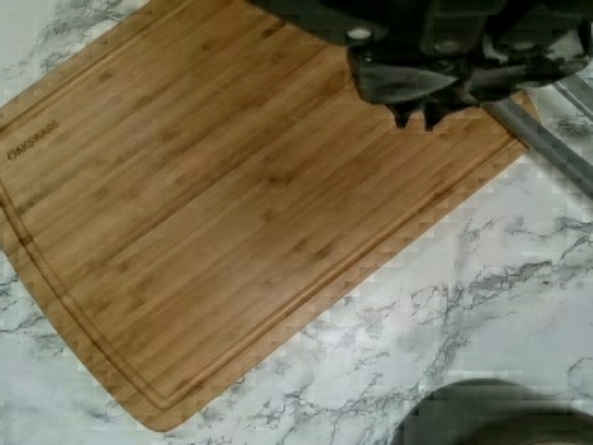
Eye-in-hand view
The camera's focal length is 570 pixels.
Estimate the camera's range to pixel (558, 223). Use centimetres. Answer: 46.8cm
What's the spatial distance between the door handle located at (579, 171) and the cutting board located at (221, 203) in centimetres? Answer: 28.0cm
please estimate depth for the cutting board located at (221, 203)
Use centimetres. Answer: 46.0cm
Measure pixel (560, 171) to pixel (206, 75), straight line. Use centimetres. Answer: 29.6cm
